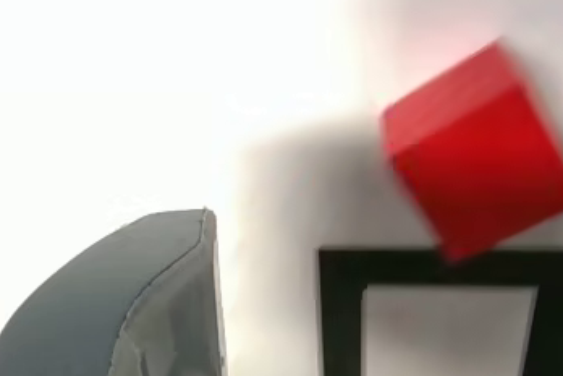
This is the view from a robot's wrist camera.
Along the viewing direction, how far away is the red cube? (Unit: centimetres) No need to be exact.
17

Longest visible extent of the red cube? (Unit: centimetres) No need to be exact.
5

